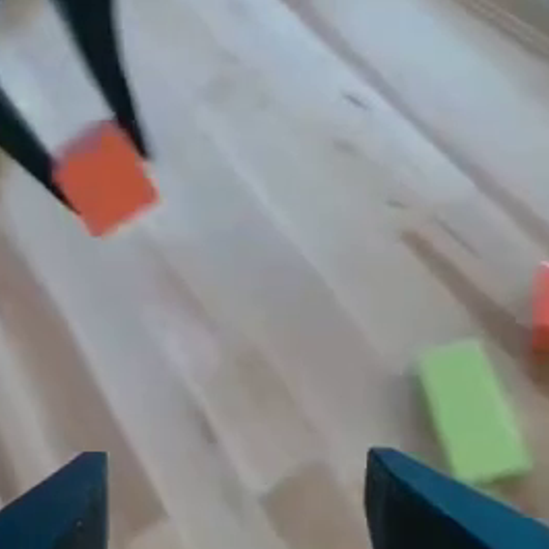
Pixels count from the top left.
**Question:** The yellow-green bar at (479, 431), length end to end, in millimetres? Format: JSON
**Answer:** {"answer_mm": 61}

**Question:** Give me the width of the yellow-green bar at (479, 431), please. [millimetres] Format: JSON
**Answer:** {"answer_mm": 31}

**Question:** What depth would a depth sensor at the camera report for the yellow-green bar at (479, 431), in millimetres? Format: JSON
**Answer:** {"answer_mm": 288}

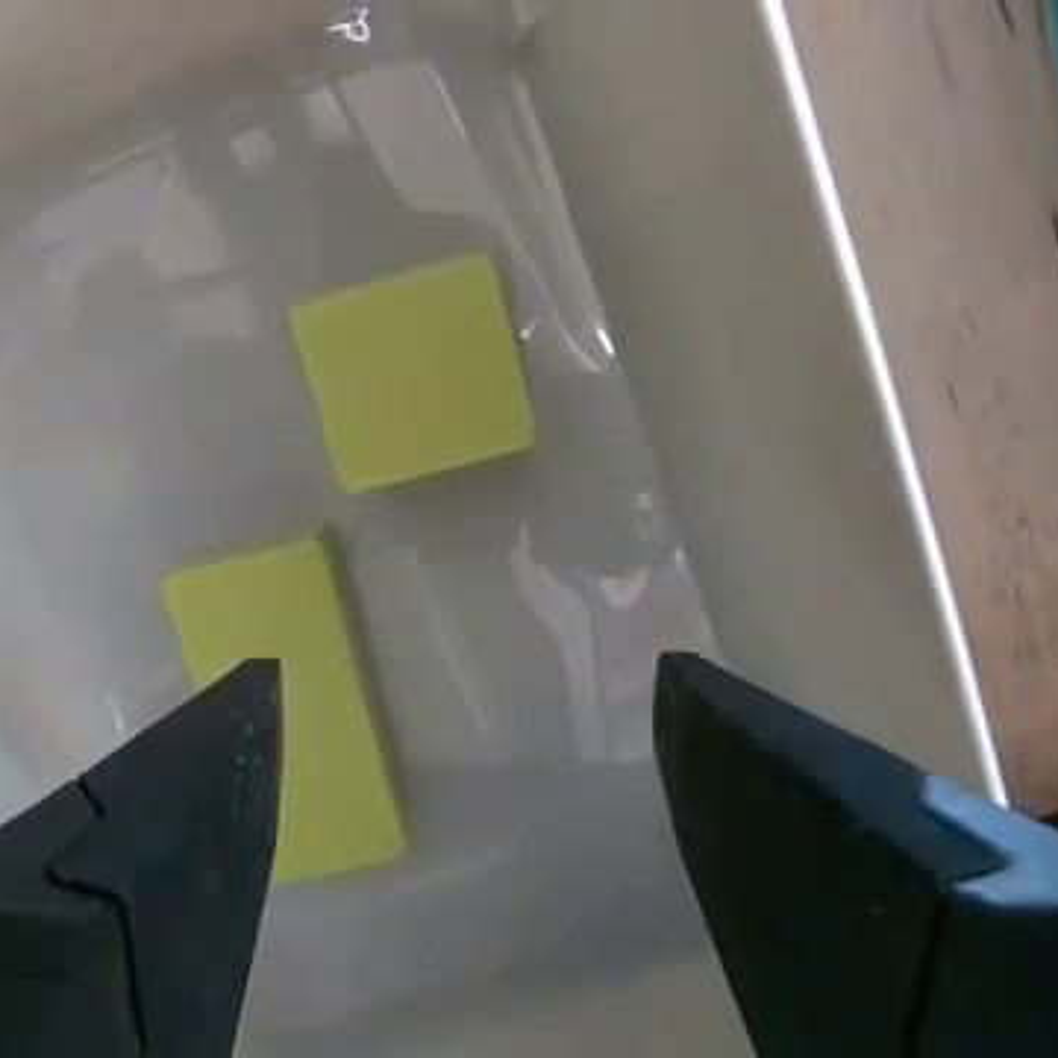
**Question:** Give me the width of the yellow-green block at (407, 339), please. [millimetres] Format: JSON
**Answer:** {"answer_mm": 32}

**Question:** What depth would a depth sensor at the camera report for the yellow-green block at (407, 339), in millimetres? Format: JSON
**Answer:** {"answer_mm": 150}

